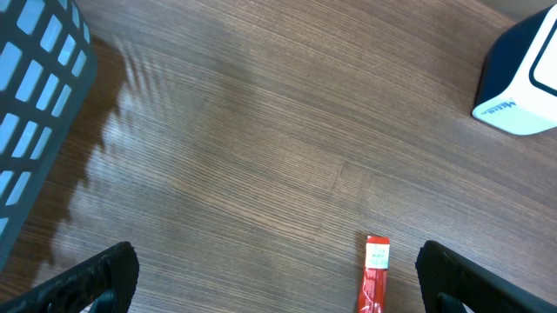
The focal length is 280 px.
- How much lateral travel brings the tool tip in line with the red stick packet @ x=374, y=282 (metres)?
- In the left-right direction, the red stick packet @ x=374, y=282 is displaced from the claw by 0.104 m to the right.
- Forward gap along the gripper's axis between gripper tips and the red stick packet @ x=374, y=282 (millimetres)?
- The red stick packet @ x=374, y=282 lies ahead of the gripper tips, along the gripper axis, by 143 mm.
